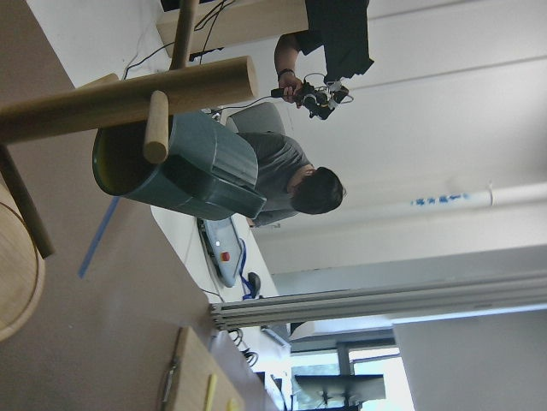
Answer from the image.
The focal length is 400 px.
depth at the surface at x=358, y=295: 776 millimetres
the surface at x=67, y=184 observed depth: 490 millimetres
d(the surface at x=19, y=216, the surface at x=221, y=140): 255 millimetres
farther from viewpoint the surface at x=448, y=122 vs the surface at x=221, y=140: the surface at x=448, y=122
